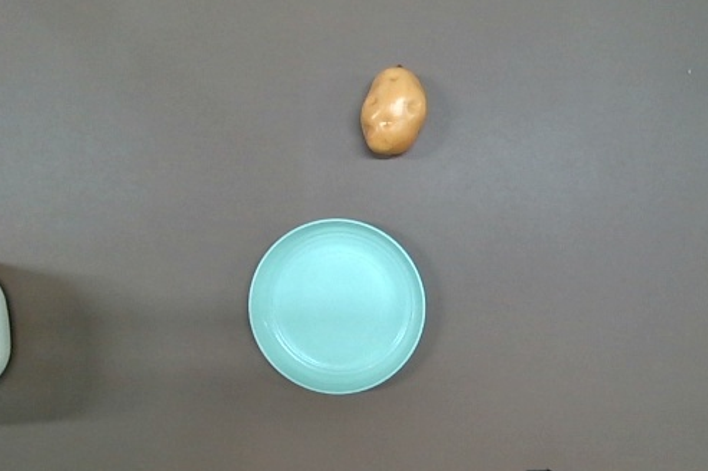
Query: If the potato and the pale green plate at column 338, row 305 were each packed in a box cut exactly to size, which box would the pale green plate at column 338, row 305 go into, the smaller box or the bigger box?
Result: the bigger box
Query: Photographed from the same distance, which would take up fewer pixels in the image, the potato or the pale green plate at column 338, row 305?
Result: the potato
